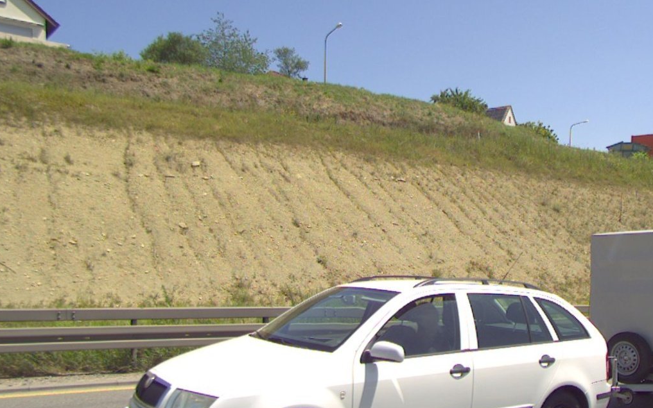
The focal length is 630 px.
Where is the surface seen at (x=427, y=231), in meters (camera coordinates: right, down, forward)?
(3.18, 0.82, 19.63)

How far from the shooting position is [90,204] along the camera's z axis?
15.7 meters

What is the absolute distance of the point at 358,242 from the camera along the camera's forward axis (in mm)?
17831

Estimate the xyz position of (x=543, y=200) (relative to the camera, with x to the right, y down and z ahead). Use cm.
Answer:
(884, -15, 2524)

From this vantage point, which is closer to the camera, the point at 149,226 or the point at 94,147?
the point at 149,226

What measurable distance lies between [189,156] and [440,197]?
8616mm

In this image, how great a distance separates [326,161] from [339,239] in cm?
516

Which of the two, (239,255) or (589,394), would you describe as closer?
(589,394)

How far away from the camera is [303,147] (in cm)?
2253

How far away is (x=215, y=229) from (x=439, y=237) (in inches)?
278

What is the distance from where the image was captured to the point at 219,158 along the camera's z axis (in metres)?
19.9

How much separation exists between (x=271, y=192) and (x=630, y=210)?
693 inches

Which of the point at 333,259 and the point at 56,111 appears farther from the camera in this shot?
the point at 56,111

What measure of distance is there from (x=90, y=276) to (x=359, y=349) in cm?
1018

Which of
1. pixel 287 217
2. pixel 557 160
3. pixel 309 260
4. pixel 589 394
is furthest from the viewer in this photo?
pixel 557 160

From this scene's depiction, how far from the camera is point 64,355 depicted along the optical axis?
901 centimetres

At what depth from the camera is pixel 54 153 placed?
57.2 ft

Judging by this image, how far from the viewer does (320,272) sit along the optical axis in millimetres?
15930

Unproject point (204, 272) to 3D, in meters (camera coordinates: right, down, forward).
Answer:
(-2.76, 1.51, 14.59)

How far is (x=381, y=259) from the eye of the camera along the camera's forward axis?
17.3m

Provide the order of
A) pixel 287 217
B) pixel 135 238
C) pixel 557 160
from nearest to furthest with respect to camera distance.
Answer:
pixel 135 238, pixel 287 217, pixel 557 160

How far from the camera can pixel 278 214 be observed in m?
17.8

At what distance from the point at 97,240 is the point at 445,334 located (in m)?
11.7
